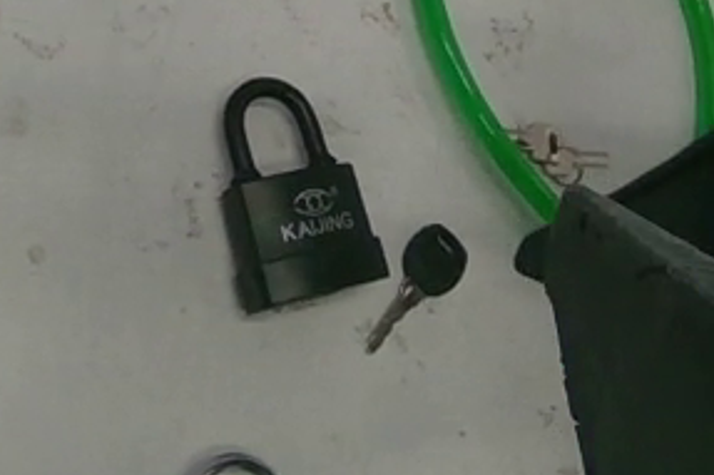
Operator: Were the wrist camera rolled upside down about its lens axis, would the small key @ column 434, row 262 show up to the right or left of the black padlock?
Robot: Left.
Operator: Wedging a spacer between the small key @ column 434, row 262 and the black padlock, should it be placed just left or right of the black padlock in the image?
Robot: Right.
